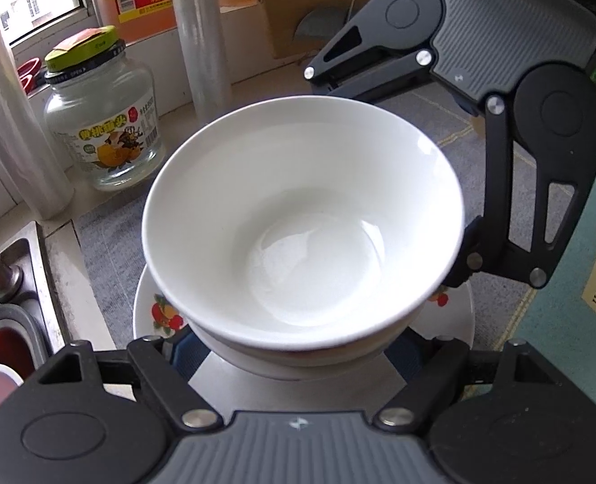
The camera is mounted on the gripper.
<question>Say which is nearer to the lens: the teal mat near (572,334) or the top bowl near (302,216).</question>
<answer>the top bowl</answer>
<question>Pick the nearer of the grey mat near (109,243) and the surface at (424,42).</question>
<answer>the surface at (424,42)</answer>
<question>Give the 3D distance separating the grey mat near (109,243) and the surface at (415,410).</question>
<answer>about 0.264 m</answer>
